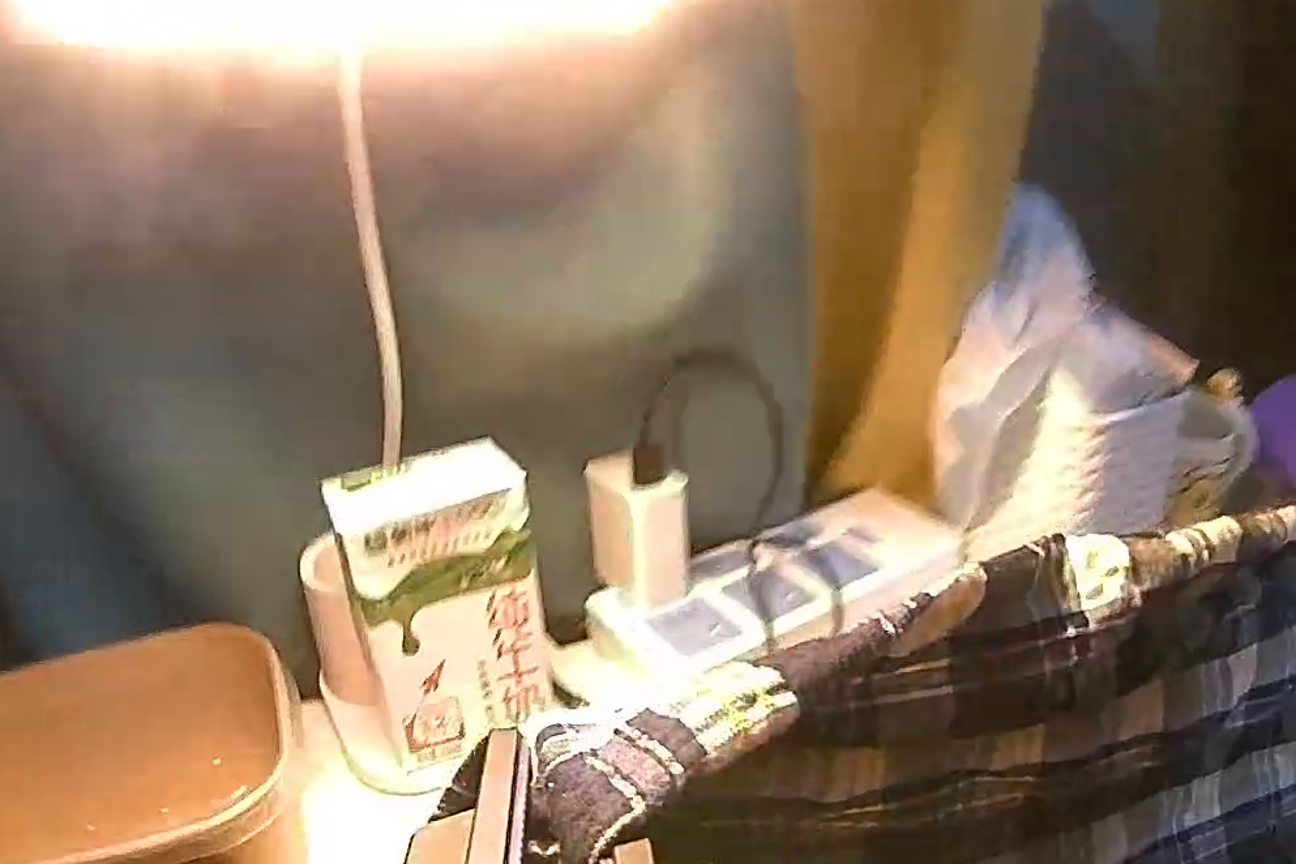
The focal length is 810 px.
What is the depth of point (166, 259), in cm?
22.9
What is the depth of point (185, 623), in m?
0.322
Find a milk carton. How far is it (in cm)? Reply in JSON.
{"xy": [437, 546], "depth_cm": 26.2}
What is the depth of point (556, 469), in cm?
33.0
